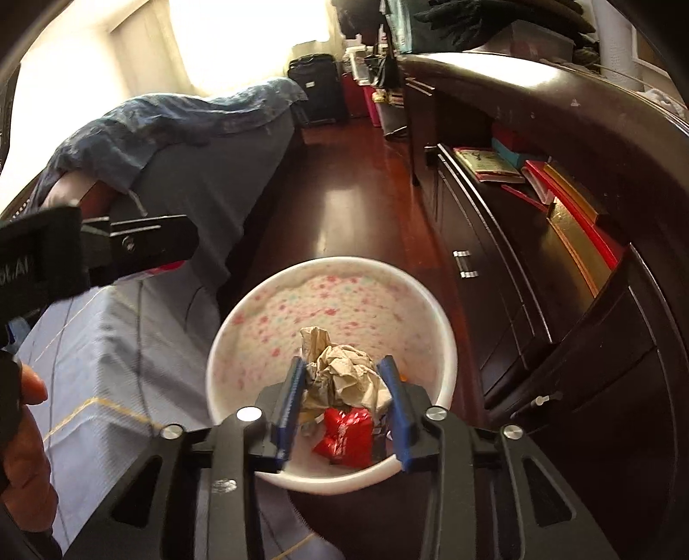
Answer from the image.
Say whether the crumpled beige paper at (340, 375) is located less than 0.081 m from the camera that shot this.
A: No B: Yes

A

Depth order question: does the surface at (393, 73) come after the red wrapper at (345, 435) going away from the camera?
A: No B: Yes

B

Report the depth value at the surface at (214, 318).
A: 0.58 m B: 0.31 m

A

